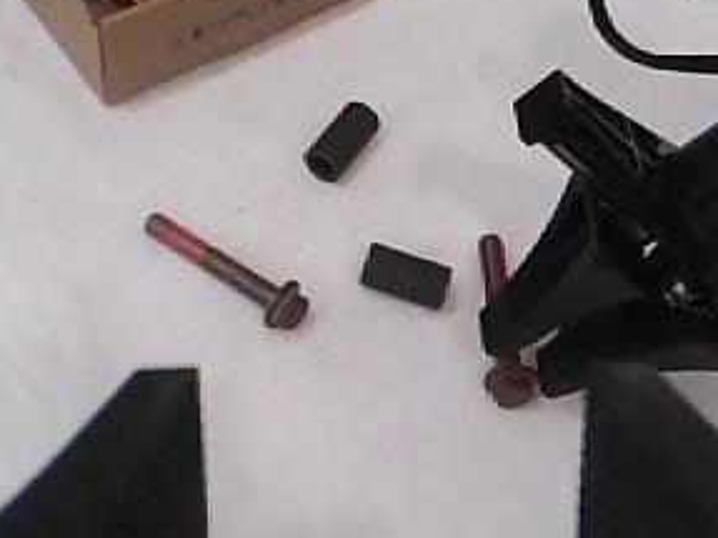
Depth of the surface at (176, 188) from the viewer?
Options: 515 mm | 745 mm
515 mm
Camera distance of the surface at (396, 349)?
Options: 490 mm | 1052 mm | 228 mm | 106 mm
490 mm
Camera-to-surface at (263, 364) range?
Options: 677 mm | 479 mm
479 mm
